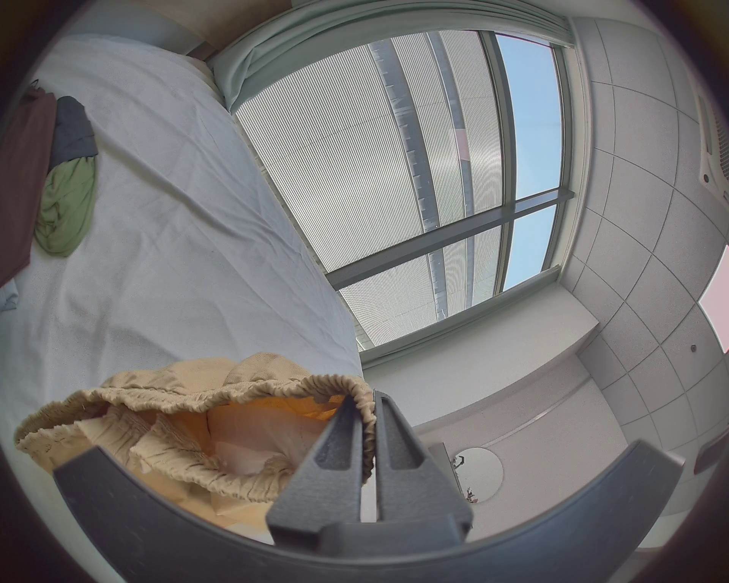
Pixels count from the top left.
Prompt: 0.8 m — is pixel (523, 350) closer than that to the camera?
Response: no

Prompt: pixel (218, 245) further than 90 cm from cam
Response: no

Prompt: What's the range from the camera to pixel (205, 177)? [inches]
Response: 16 in

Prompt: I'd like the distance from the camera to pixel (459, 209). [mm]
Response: 1377 mm

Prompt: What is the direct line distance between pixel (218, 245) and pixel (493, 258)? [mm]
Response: 2029 mm

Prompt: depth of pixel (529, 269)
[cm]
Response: 188 cm

